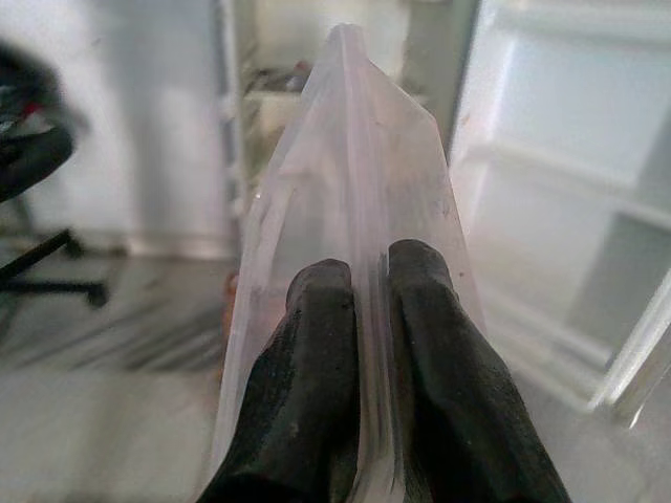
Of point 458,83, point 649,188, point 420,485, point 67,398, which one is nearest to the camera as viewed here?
point 420,485

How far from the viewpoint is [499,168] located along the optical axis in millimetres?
690

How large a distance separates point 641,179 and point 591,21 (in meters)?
0.211

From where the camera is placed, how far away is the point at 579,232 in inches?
24.80

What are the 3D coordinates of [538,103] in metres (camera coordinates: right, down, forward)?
(0.304, -0.215, 0.633)

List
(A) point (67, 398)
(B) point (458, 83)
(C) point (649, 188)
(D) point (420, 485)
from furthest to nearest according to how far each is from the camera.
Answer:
(A) point (67, 398), (B) point (458, 83), (C) point (649, 188), (D) point (420, 485)

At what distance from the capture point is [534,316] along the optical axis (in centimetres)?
69.5

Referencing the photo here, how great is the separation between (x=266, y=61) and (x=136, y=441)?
2.961 ft

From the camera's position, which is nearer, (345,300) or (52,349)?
(345,300)

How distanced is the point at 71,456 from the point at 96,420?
0.249 ft

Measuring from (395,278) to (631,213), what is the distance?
61.8cm

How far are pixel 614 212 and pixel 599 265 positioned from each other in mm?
85

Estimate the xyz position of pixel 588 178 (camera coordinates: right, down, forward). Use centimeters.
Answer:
(35.6, -9.6, 59.2)

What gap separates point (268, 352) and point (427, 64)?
3.128 ft

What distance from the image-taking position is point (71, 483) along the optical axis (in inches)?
32.57

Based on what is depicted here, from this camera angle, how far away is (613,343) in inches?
23.99

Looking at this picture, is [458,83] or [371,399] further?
[458,83]

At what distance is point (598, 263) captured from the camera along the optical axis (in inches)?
24.44

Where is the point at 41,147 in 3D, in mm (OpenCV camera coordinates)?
(-690, -234, 995)

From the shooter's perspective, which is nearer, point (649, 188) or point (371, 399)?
point (371, 399)

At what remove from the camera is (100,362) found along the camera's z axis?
1.034 meters

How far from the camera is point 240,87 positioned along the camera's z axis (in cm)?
81.9

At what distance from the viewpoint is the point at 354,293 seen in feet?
0.278
